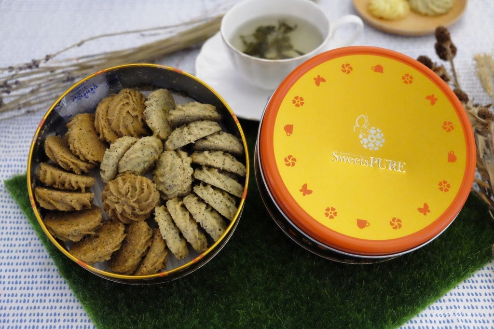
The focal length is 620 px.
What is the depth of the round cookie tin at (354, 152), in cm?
44.6
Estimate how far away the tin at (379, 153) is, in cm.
46.4
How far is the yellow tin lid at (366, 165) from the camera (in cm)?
44.6
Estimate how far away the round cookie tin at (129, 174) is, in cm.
52.9
